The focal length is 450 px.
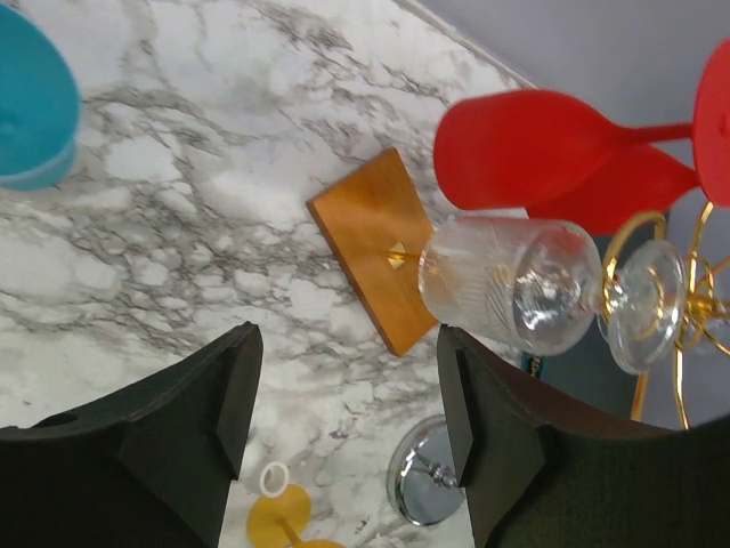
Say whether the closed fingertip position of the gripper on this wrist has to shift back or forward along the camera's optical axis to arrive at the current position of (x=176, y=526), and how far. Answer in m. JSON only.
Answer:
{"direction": "back", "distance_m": 0.065}

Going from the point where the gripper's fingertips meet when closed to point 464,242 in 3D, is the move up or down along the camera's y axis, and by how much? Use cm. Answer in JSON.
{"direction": "up", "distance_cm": 3.8}

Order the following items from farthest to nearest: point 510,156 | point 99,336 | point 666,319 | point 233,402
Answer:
point 99,336, point 510,156, point 666,319, point 233,402

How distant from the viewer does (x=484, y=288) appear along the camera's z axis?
21.7 cm

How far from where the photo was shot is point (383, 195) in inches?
19.44

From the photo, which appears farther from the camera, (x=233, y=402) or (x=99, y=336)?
(x=99, y=336)

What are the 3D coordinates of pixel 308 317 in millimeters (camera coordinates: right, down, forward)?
(-65, 41, 484)

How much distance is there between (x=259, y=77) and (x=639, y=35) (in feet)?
1.415

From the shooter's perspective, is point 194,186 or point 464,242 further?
point 194,186

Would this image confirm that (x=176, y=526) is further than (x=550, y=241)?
No

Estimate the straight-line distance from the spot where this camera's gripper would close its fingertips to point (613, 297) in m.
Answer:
0.105

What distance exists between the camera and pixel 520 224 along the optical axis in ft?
0.730

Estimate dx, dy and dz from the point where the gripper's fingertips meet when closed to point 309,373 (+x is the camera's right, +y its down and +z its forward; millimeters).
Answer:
(-59, 85, 344)

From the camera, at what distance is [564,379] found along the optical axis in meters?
0.673

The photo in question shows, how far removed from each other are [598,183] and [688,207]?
0.604 meters

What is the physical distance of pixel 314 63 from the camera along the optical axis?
1.493 feet

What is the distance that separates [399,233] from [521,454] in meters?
0.447

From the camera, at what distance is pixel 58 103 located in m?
0.221

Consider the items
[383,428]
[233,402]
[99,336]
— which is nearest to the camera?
[233,402]

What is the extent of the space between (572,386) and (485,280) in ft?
1.834

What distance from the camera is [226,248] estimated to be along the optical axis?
429 millimetres

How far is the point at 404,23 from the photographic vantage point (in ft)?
1.664

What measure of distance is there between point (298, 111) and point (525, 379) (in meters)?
0.417

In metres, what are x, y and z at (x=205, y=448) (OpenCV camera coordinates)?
(-0.036, 0.038, 0.099)

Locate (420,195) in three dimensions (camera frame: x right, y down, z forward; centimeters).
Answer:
(6.3, -10.2, 54.6)

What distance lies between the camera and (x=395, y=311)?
1.707 ft

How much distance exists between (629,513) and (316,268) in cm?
44.4
